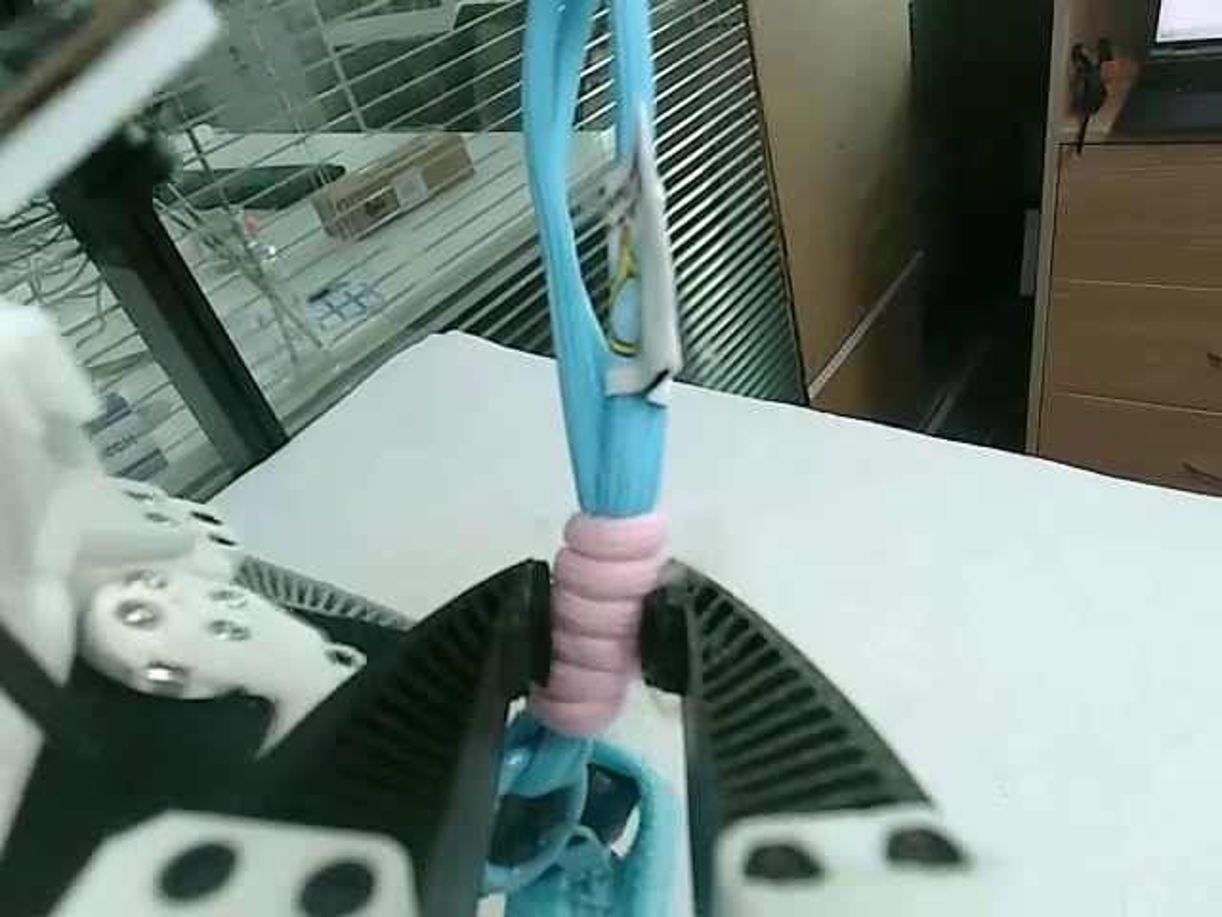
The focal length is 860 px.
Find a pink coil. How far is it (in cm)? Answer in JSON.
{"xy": [608, 575], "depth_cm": 11.8}
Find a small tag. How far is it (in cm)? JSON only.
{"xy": [640, 287], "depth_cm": 11.7}
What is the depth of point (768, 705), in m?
0.10
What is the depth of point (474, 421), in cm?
66.4
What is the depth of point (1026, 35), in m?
1.52
